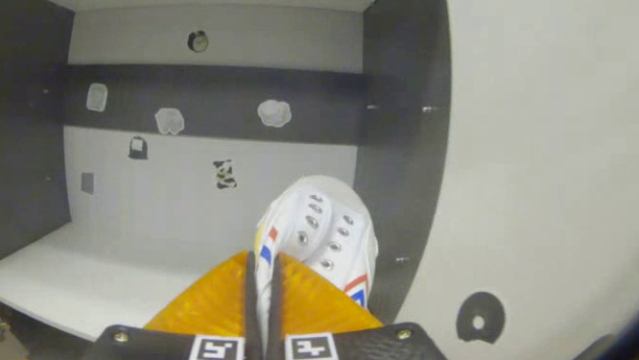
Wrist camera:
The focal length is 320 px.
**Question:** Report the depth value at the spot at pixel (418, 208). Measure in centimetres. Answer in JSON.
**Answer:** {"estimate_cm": 24.8}

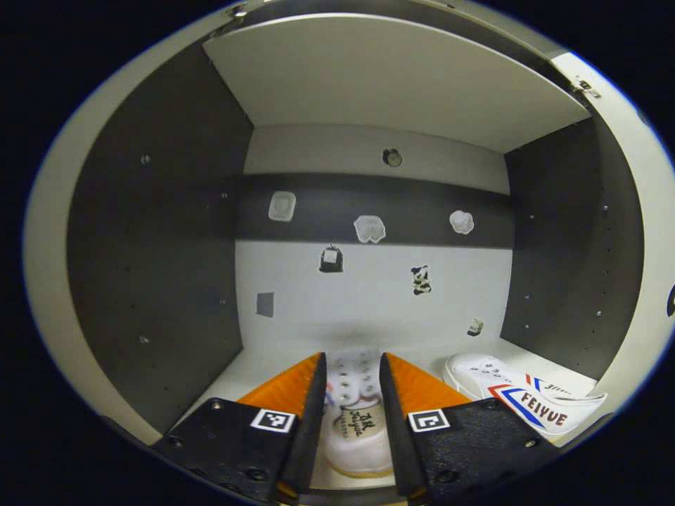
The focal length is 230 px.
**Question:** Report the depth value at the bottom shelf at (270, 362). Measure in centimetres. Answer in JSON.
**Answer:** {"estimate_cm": 29.9}

